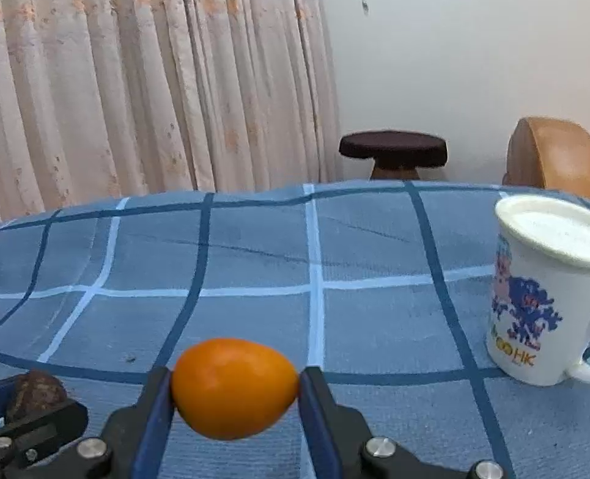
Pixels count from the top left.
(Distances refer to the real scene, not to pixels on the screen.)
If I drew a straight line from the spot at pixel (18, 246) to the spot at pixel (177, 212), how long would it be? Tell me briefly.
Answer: My estimate is 22.4cm.
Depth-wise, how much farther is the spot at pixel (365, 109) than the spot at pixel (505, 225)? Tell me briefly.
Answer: I'd say 225.0cm.
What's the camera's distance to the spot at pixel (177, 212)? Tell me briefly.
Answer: Somewhere near 37.5cm.
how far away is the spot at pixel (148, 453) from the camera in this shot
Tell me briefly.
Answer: 7.0cm or so.
